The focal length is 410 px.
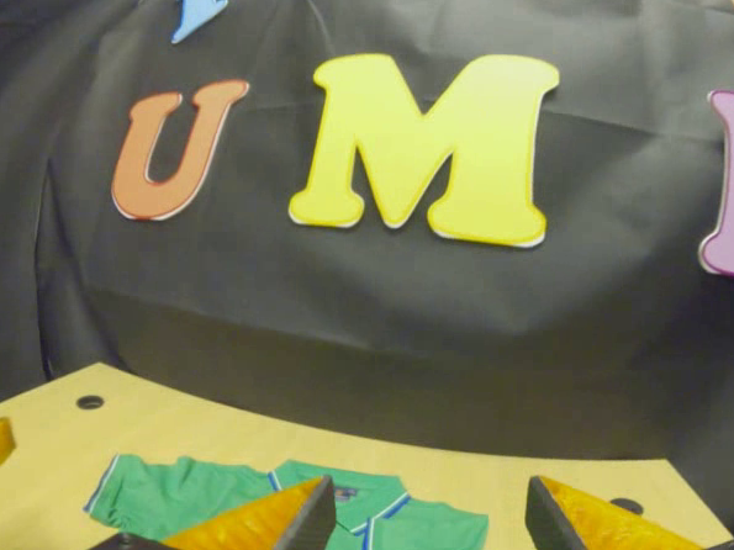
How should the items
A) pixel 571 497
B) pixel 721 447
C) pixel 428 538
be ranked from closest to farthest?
pixel 571 497 → pixel 428 538 → pixel 721 447

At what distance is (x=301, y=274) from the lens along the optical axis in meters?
0.551

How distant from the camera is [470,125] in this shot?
0.476 meters

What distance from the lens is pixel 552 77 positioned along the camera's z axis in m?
0.438

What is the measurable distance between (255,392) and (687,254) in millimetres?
677

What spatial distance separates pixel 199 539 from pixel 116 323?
2.489 ft

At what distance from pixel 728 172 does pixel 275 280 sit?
0.655m

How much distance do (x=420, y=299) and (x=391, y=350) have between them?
0.089m

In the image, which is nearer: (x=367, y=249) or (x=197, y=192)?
(x=367, y=249)

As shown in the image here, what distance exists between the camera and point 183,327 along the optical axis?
0.618m

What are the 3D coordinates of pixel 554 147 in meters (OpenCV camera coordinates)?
(0.230, -0.193, 0.439)

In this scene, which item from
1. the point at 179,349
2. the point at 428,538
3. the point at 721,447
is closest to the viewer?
the point at 428,538

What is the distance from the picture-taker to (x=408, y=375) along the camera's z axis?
0.517 metres

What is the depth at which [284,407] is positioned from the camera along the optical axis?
59.7 centimetres

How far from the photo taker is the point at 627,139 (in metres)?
0.401

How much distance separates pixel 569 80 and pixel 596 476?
0.656m

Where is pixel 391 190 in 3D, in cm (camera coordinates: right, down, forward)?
(3.0, -12.7, 51.2)

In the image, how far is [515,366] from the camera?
47.0 cm

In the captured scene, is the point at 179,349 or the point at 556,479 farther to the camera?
the point at 179,349

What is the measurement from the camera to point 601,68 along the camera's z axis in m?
0.413

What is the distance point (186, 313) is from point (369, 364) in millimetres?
326

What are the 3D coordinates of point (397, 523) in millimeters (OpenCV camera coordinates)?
(22, 315, 361)

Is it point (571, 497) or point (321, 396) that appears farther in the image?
point (321, 396)
